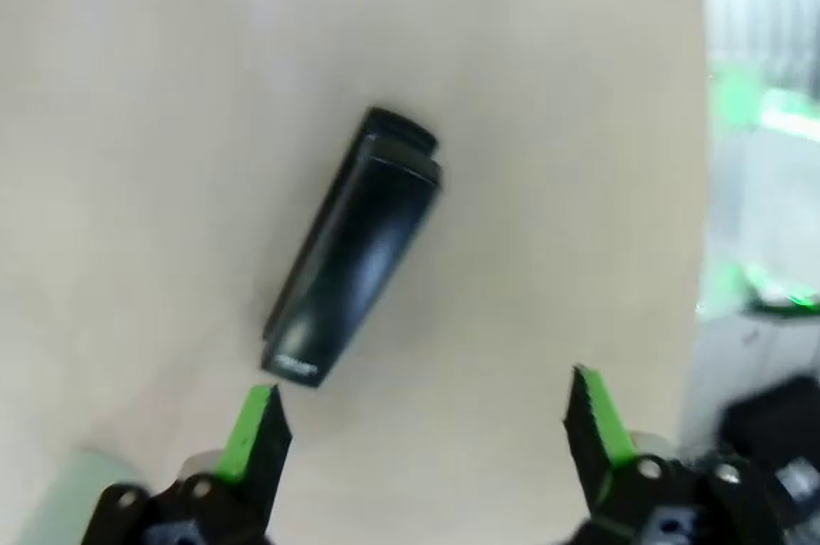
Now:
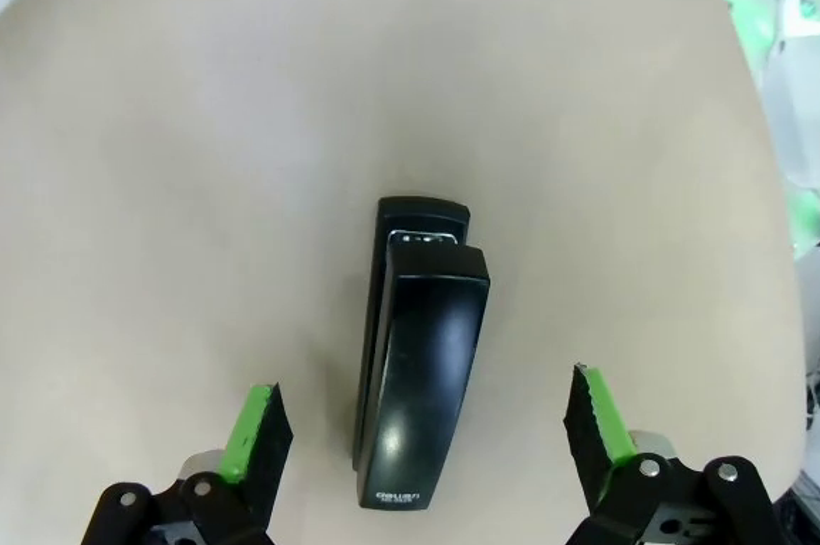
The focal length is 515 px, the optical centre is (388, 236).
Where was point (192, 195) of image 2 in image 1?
[213, 51]
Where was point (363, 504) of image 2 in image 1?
[263, 366]
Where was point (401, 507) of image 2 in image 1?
[297, 379]
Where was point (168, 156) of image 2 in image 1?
[205, 12]
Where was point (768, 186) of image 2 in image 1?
[694, 224]
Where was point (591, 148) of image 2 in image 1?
[554, 131]
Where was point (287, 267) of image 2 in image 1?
[271, 138]
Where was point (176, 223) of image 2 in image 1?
[190, 70]
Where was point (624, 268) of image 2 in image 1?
[548, 242]
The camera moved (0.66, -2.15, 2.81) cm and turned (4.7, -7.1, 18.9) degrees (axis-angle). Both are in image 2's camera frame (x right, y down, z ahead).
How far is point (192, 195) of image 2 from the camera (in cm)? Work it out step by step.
Match in image 1: (213, 51)
Lens distortion: too large to triangulate
Depth ≈ 18.0 cm
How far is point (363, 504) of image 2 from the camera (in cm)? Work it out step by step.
Match in image 1: (263, 366)
Lens distortion: too large to triangulate
Depth ≈ 18.2 cm
